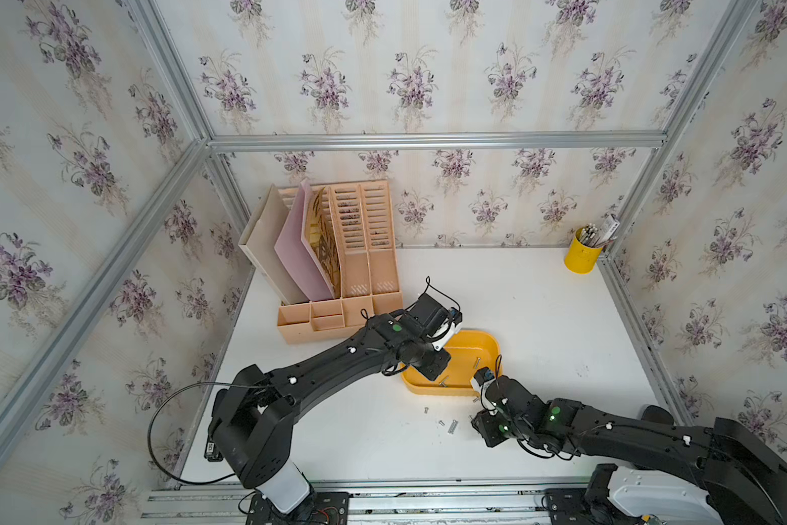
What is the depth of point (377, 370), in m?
0.57
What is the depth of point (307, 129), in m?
0.97
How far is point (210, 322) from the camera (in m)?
1.01
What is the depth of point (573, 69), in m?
0.87
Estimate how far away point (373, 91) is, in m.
0.90
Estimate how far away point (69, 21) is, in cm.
60.3
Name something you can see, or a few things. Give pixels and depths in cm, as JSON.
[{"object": "pink folder", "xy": [313, 285], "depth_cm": 97.4}, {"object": "pens in cup", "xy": [599, 237], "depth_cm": 109.3}, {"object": "beige folder", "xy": [260, 238], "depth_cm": 84.8}, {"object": "yellow pen holder cup", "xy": [581, 257], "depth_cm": 111.5}]
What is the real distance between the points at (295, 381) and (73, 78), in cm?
64.2
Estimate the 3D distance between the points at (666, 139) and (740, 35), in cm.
23.8
